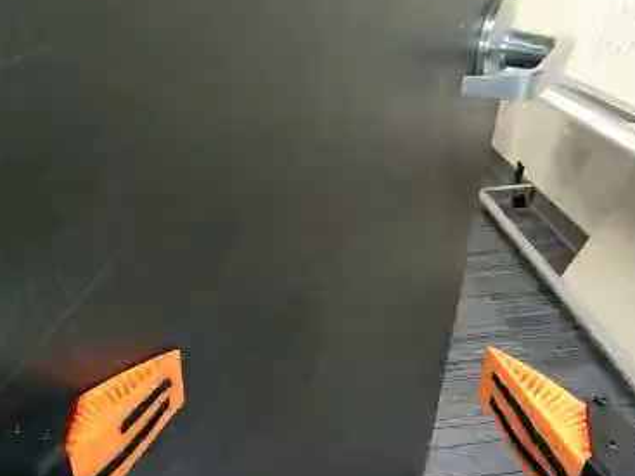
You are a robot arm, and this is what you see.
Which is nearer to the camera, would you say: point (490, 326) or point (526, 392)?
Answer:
Point (526, 392)
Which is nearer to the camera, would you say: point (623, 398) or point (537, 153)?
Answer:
Point (623, 398)
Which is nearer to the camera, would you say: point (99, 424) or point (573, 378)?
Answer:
Point (99, 424)
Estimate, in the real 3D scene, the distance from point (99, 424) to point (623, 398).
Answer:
1.46 meters
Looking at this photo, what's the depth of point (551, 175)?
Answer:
1.87 meters
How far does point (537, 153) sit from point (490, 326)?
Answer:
0.99 meters
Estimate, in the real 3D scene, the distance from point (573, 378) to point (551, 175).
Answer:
0.99 meters
